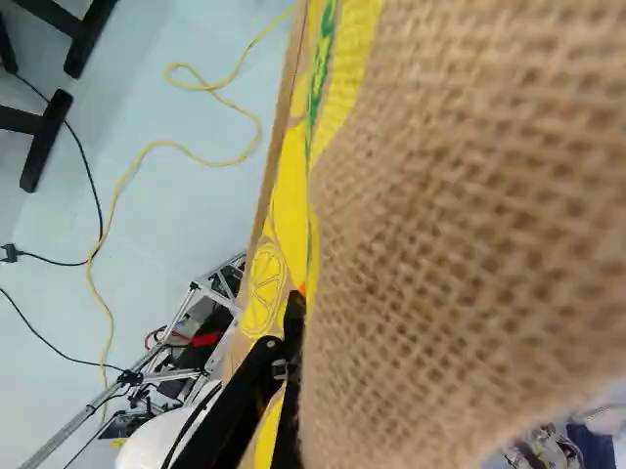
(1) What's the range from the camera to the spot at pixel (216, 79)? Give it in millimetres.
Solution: 1101mm.
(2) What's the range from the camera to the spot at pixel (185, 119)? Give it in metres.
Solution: 1.137m.
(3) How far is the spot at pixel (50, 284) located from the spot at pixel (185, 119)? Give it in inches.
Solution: 48.5in.
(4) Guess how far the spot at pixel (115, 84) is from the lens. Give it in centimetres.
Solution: 111.1cm.
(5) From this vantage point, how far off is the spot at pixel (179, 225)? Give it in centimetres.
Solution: 123.0cm.
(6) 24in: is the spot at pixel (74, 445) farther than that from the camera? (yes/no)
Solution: Yes.
